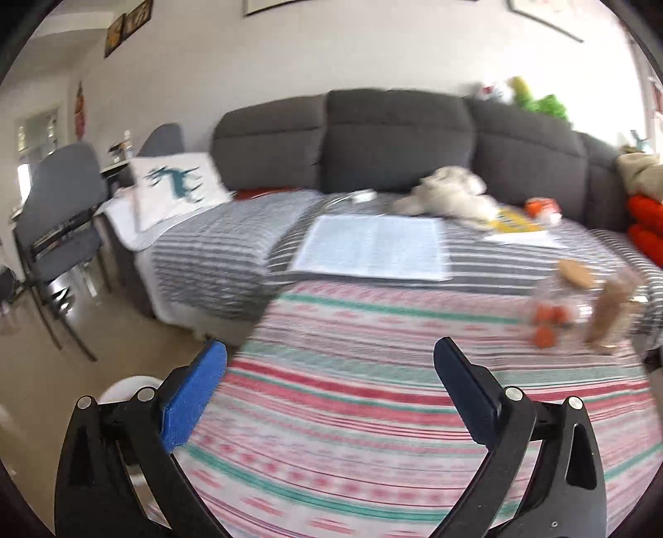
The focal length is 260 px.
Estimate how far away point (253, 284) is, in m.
0.542
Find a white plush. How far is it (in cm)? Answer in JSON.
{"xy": [448, 194], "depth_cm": 56.9}
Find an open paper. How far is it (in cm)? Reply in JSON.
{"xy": [373, 248], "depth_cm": 49.4}
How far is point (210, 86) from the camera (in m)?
1.038
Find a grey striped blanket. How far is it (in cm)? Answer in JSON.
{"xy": [216, 252], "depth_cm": 56.6}
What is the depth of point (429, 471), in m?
0.185
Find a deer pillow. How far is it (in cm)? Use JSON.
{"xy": [174, 186], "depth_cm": 74.5}
